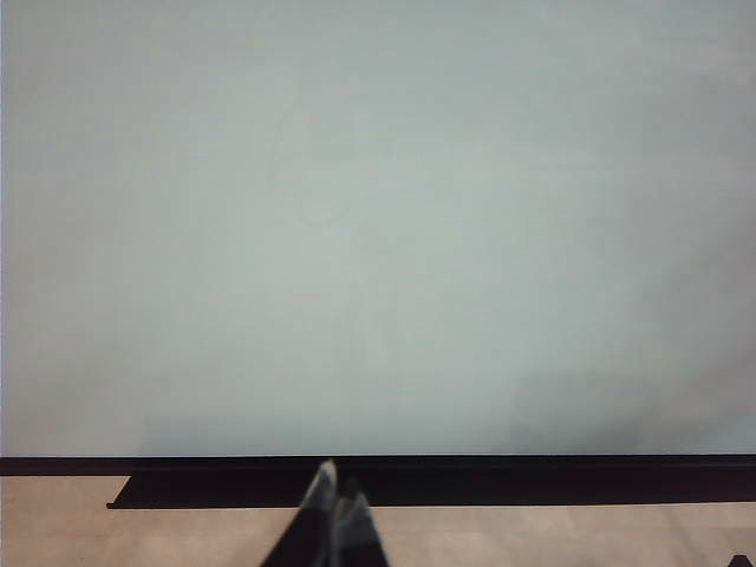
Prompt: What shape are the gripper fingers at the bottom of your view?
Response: They are narrow and taper upward to a point.

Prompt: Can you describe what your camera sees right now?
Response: A large, plain, pale grey-white panel fills most of the view, with a black strip running along its bottom edge. Below it is a light tan surface, and the tips of a dark gripper poke up from the bottom of the picture. A small dark object is just visible in the bottom right corner.

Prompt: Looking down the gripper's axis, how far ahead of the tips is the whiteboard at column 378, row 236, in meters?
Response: 0.314 m

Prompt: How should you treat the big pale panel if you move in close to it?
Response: Approach it slowly and keep the pointed fingertips from scraping its smooth surface.

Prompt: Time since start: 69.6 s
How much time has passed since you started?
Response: 69.6 s have passed since the start.

